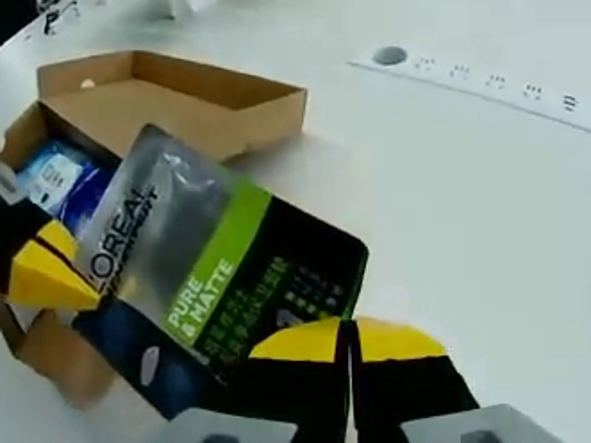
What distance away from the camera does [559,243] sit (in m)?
0.223

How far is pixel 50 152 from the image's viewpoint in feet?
1.270

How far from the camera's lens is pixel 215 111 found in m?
0.371

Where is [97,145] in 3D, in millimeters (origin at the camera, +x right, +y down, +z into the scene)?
(-167, -55, 279)

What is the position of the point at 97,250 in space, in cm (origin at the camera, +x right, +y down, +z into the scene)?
(-10.1, 1.9, 17.4)

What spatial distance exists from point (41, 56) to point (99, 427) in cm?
96.4

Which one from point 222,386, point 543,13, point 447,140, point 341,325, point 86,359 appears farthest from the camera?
point 543,13

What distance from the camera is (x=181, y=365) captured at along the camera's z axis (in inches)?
6.03

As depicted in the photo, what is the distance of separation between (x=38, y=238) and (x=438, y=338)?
9.18 inches

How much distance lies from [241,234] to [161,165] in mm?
55

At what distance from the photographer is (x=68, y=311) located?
0.557 ft

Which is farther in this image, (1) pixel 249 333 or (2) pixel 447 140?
(2) pixel 447 140

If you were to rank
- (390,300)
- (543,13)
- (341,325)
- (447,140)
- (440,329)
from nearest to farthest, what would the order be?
(341,325)
(440,329)
(390,300)
(447,140)
(543,13)

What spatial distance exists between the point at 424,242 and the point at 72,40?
0.962 meters

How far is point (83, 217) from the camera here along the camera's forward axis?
0.951 feet

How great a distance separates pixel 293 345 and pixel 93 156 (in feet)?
0.994

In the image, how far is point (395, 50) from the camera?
401 millimetres

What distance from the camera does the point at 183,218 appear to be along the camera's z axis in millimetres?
165

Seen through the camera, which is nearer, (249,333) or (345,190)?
(249,333)

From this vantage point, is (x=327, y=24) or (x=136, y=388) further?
(x=327, y=24)

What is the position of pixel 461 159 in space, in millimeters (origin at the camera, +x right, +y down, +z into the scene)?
(138, -49, 289)

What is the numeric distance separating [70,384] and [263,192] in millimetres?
251

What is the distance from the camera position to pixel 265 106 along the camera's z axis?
27.2 cm
